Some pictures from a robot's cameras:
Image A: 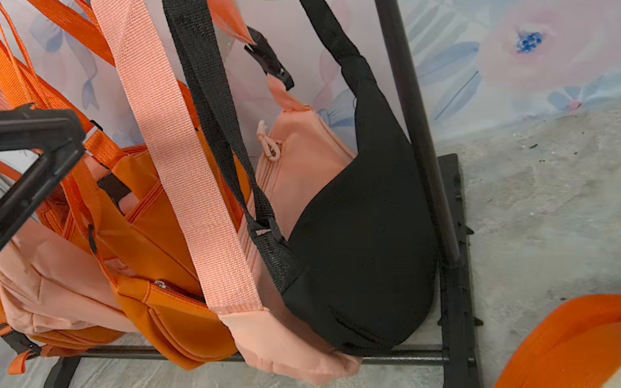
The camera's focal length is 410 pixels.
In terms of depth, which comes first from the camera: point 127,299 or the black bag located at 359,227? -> point 127,299
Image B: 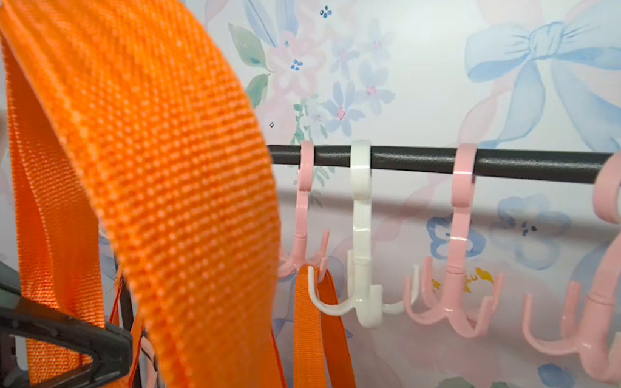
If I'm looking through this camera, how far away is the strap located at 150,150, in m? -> 0.059
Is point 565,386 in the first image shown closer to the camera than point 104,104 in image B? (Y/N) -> N
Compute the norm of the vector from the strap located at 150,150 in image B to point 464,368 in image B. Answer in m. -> 0.568
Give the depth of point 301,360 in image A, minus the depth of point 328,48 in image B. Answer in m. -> -0.258
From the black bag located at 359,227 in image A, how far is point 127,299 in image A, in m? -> 0.227
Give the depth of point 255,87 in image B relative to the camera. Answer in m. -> 0.650
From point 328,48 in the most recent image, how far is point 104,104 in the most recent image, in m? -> 0.552
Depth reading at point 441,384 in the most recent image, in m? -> 0.561
